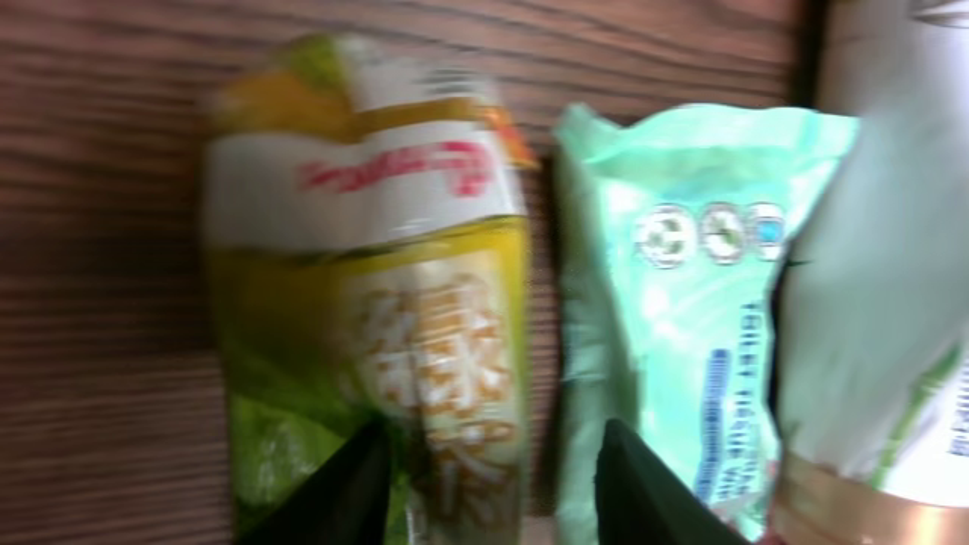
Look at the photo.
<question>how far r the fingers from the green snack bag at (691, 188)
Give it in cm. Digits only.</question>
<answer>7</answer>
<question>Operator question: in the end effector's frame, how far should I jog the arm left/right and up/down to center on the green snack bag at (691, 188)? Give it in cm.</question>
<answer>right by 5, up by 4</answer>
